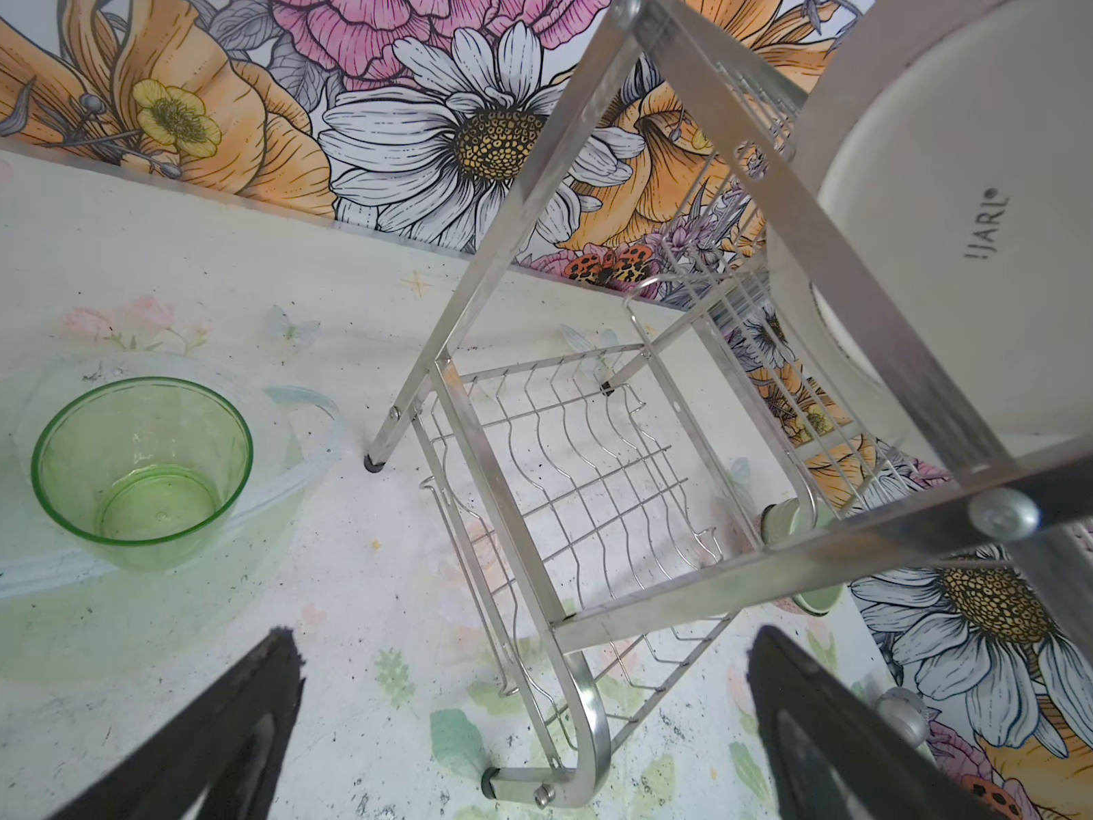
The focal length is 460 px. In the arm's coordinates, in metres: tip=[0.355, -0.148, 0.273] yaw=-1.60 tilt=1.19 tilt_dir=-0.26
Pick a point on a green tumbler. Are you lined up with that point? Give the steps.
Green tumbler: pixel (142, 473)
Where the gripper would land if it went straight down: (300, 740)
Offset right in the picture ~ -0.131 m
Offset up in the picture ~ 0.126 m
Picture right, in the arm's axes = (cos(yaw), sin(yaw)) = (cos(-1.60), sin(-1.60)) = (-0.029, -1.000)
Picture up, in the arm's axes = (-sin(yaw), cos(yaw)) = (1.000, -0.029)
Move = offset right * picture right + offset up * picture up = -0.131 * (-0.029, -1.000) + 0.126 * (1.000, -0.029) = (0.130, 0.127) m
Goal = tip + move = (0.355, -0.148) + (0.130, 0.127) = (0.485, -0.021) m
Distance to move = sqrt(0.130**2 + 0.127**2) = 0.182 m
Lined up (within 0.02 m)? 0.182 >= 0.02, so no
